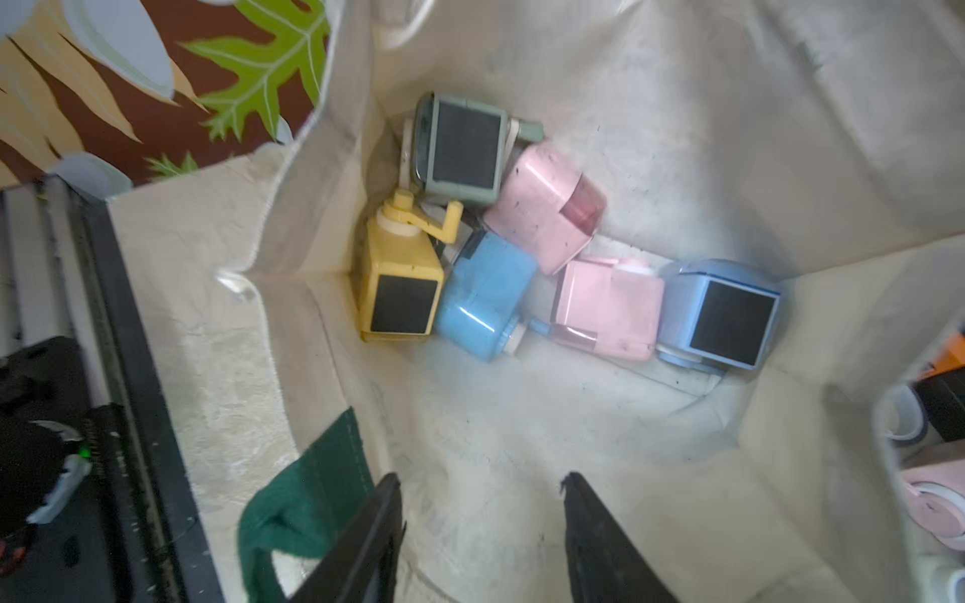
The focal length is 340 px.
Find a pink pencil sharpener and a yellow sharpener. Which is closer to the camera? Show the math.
Pink pencil sharpener: pixel (548, 210), depth ~ 24.9 cm
Yellow sharpener: pixel (400, 260), depth ~ 21.8 cm
Comparison: 21.8 < 24.9
Closer: yellow sharpener
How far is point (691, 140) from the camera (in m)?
0.214
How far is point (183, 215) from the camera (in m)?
0.344
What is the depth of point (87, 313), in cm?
28.1
